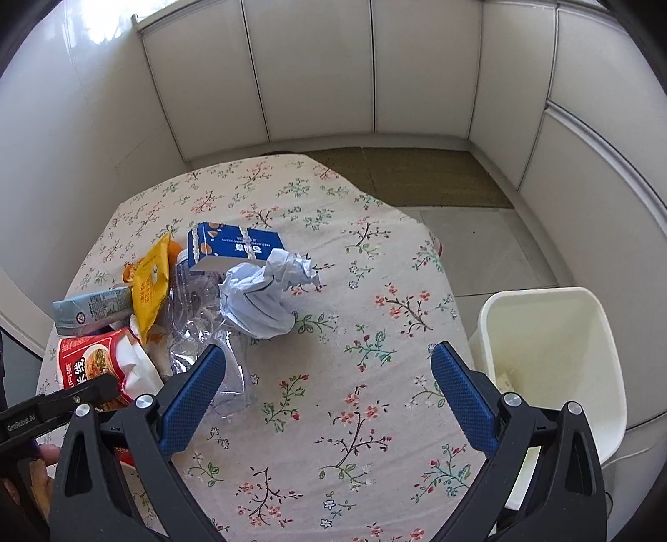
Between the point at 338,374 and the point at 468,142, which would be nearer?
the point at 338,374

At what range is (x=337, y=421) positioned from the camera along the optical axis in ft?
0.583

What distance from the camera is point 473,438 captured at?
0.203ft

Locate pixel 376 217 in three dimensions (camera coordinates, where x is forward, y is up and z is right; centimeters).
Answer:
(31.9, 7.5, 6.2)

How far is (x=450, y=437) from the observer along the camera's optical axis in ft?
0.508

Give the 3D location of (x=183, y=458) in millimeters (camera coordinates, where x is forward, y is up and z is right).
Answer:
(156, -161, -127)

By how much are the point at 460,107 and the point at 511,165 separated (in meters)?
0.327

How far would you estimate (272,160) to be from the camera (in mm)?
413

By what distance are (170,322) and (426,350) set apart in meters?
0.228

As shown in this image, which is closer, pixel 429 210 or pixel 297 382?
pixel 297 382

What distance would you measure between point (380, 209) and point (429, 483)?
1.033 feet

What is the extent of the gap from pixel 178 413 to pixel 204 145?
1085mm

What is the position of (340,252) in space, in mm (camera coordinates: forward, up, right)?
(278, 26, 14)

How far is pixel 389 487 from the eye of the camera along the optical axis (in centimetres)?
13.9

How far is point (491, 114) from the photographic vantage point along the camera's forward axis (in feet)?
2.056

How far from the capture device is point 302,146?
0.926 m

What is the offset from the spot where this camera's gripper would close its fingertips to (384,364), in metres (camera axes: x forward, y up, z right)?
(0.072, -0.037, 0.046)

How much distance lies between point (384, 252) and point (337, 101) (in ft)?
2.510

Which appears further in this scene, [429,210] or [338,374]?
[429,210]

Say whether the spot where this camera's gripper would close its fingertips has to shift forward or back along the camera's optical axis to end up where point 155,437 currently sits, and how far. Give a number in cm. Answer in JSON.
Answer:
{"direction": "back", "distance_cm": 8.0}

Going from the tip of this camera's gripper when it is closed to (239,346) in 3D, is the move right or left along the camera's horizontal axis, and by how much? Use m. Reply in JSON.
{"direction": "left", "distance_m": 0.076}

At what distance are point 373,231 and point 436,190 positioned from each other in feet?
1.931

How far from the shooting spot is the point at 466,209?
692mm

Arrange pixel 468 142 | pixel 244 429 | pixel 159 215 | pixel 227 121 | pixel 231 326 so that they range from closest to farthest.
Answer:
pixel 244 429, pixel 231 326, pixel 159 215, pixel 227 121, pixel 468 142

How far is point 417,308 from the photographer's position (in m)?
0.229

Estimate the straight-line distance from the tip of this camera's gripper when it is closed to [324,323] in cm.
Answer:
10.1

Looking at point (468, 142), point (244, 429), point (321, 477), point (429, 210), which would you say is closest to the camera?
point (321, 477)
